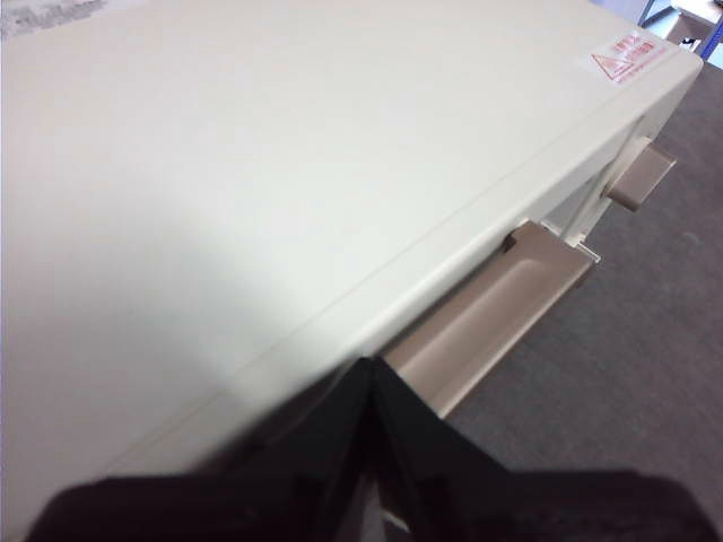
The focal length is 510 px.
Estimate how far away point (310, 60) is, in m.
0.20
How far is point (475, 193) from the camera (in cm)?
16.6
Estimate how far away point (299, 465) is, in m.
0.08
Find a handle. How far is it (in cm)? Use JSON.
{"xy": [493, 311], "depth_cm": 15.8}
